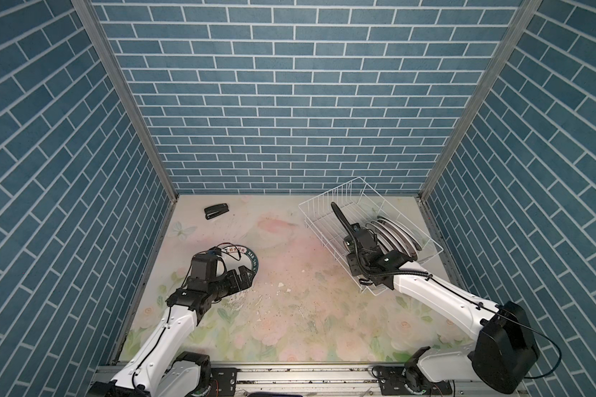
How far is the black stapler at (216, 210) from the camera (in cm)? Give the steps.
Opposite edges: (204, 214), (229, 206)
Physical span ≈ 11.0 cm
Span in the image = √((229 - 204)² + (214 - 206)²) = 26 px
Focal length ≈ 260 px
Depth = focal length · physical span / span in the image = 260 · 11.0 / 26 = 110.0 cm
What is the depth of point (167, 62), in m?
0.829
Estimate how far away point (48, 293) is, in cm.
61.5
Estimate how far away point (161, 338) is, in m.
0.493
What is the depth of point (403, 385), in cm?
74.5
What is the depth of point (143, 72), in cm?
85.2
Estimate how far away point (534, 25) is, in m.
0.723
